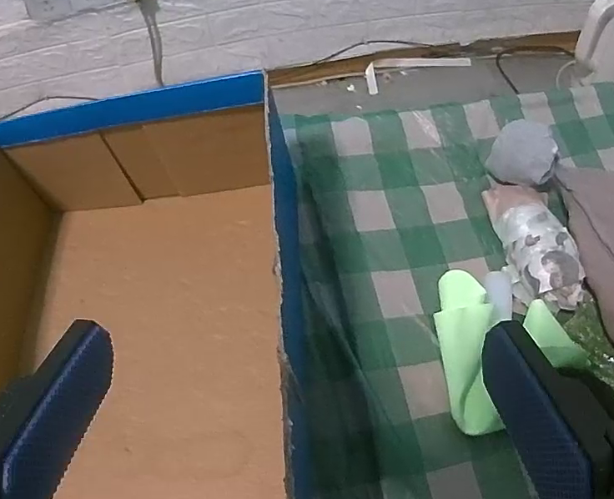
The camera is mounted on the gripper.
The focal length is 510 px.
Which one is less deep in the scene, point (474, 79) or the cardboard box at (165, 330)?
the cardboard box at (165, 330)

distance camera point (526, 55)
99.6 cm

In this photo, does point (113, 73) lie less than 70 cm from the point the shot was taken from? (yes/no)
no

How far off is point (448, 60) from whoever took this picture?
99.1 cm

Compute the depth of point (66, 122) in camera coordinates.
32.1 cm

